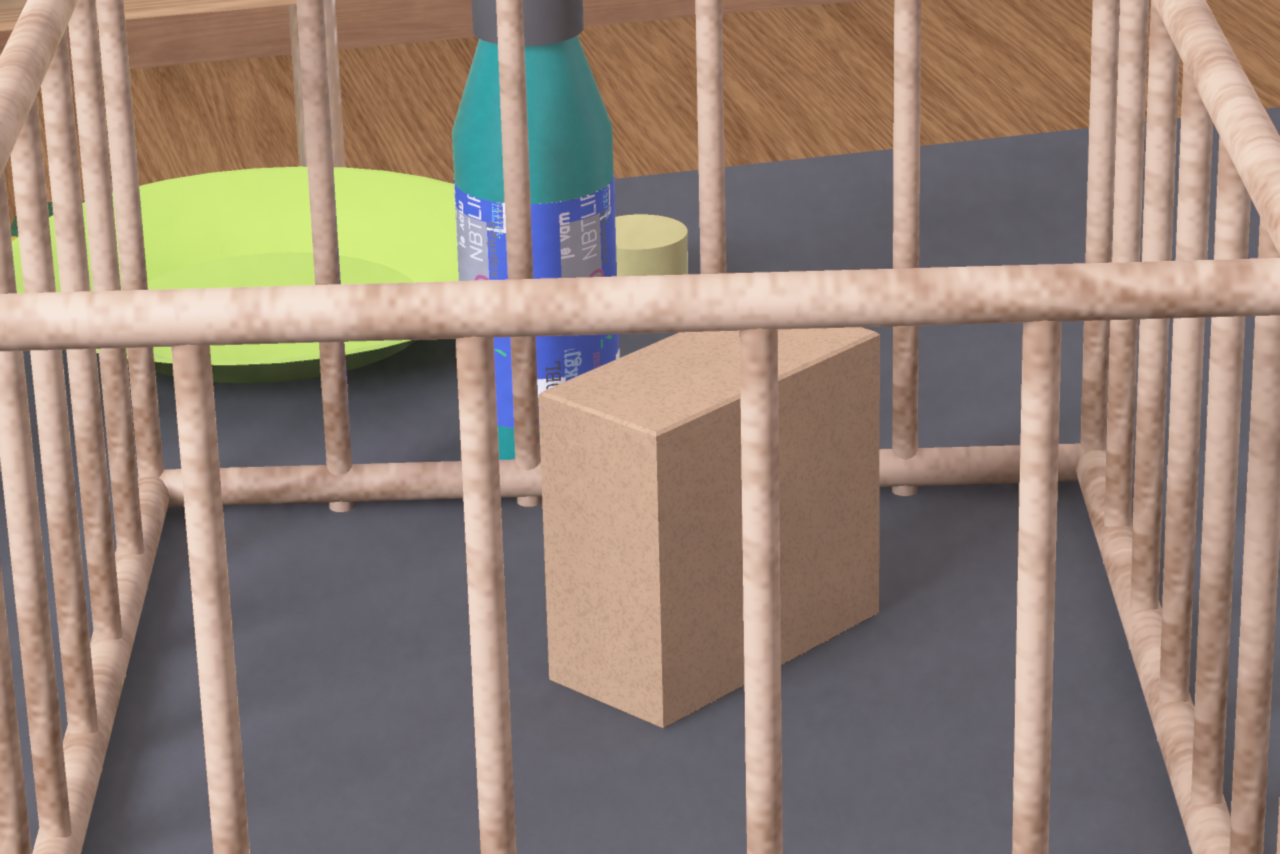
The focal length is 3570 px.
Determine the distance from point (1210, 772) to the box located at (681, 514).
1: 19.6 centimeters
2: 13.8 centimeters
2
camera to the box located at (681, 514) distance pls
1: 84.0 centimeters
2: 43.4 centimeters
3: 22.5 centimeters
1
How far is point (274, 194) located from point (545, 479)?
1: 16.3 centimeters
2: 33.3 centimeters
2
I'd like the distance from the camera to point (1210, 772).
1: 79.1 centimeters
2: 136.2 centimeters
1
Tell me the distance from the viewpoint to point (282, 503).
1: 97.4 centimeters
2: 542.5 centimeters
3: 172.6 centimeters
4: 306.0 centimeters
1
